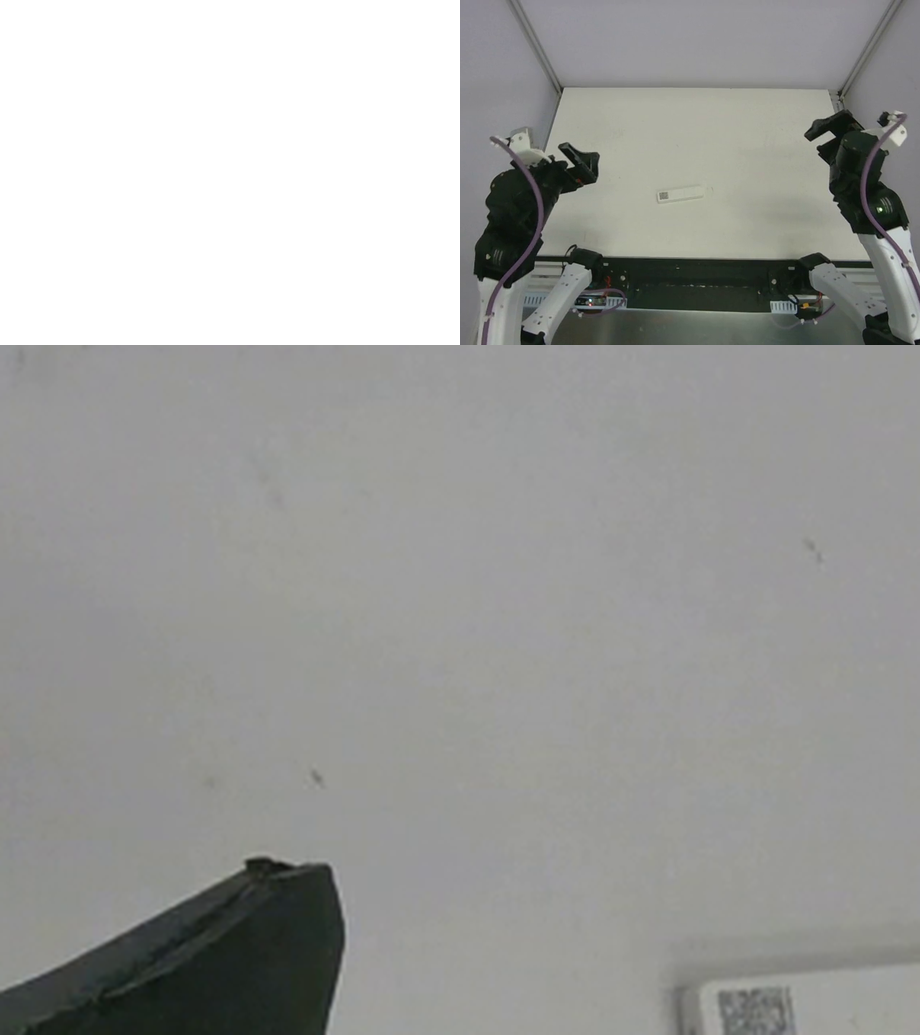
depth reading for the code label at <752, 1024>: 49 cm
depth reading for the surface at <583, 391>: 58 cm
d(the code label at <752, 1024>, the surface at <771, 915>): 4 cm
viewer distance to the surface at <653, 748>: 53 cm
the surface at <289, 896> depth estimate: 14 cm
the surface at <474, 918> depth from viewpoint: 49 cm
